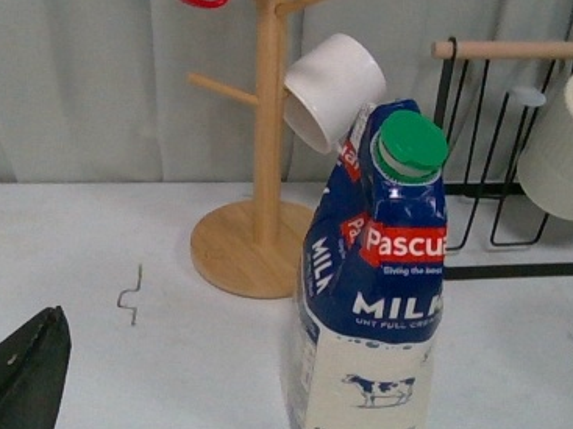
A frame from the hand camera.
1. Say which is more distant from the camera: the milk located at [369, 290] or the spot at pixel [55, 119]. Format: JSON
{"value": "spot at pixel [55, 119]"}
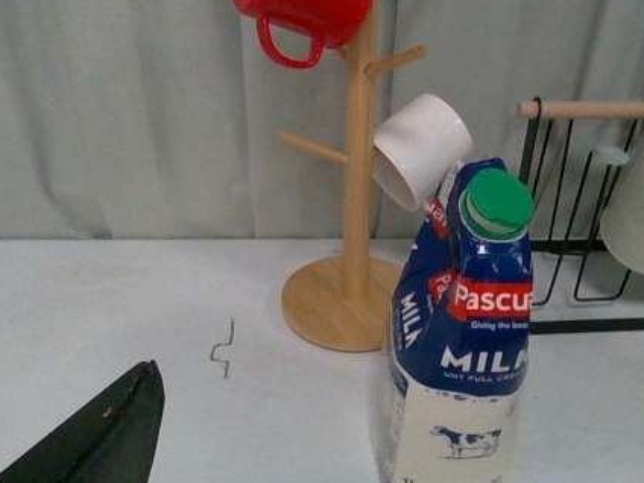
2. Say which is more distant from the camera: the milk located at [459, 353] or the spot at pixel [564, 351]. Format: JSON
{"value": "spot at pixel [564, 351]"}
